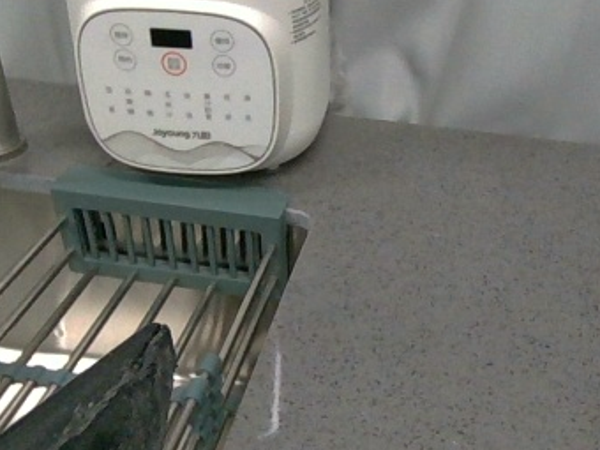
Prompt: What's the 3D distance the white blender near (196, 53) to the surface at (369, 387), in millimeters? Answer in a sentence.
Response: In the real scene, the white blender near (196, 53) and the surface at (369, 387) are separated by 271 millimeters, point to point.

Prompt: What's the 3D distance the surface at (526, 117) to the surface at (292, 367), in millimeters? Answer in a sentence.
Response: In the real scene, the surface at (526, 117) and the surface at (292, 367) are separated by 385 millimeters, point to point.

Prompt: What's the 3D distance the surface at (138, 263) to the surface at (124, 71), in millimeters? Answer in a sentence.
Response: In the real scene, the surface at (138, 263) and the surface at (124, 71) are separated by 175 millimeters, point to point.

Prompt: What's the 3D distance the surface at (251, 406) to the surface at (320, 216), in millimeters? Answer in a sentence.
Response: In the real scene, the surface at (251, 406) and the surface at (320, 216) are separated by 201 millimeters, point to point.

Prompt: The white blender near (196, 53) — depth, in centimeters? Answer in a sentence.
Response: Seen from the camera, the white blender near (196, 53) lies at a depth of 52.3 centimeters.

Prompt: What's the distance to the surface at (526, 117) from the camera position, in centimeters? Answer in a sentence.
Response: The camera is separated from the surface at (526, 117) by 67.5 centimeters.

